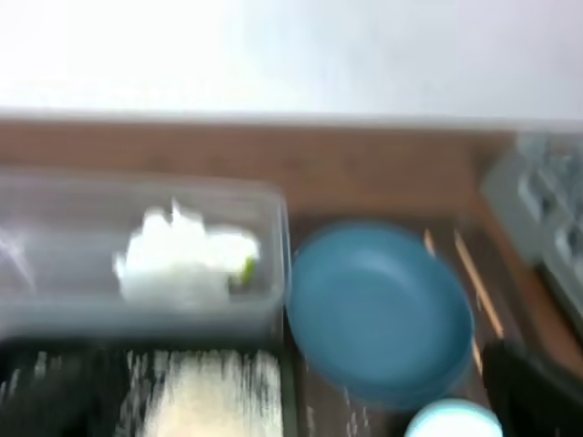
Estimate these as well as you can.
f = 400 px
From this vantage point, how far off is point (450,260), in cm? 51.3 cm
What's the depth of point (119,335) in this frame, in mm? 372 mm
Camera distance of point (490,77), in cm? 65.0 cm
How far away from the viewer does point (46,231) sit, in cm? 43.6 cm
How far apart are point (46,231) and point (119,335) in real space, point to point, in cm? 15.7 cm
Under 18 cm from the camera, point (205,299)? no
